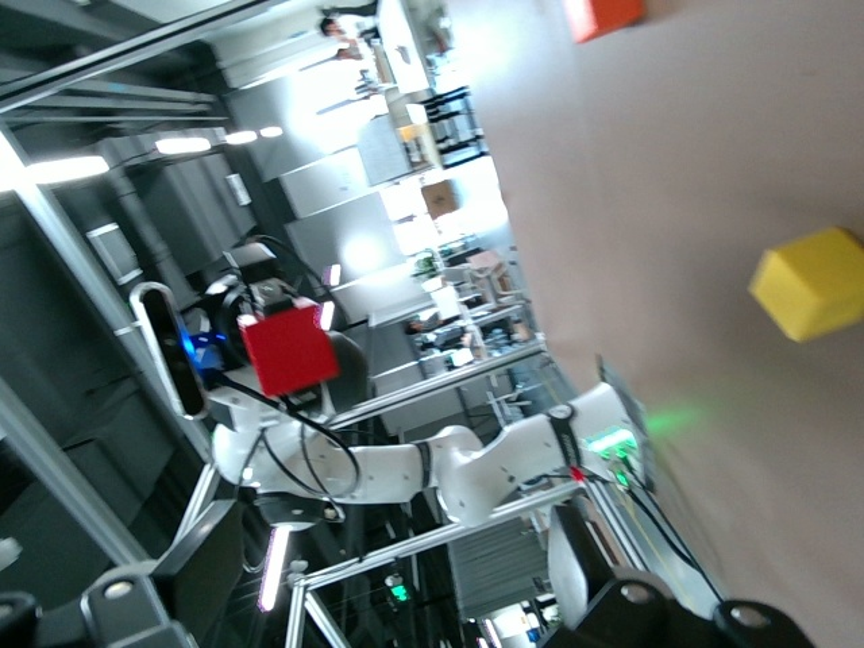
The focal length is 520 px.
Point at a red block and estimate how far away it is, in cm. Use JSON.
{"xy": [292, 357], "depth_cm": 31.1}
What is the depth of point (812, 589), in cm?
55.1
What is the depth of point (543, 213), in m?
1.12
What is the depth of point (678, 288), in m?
0.61
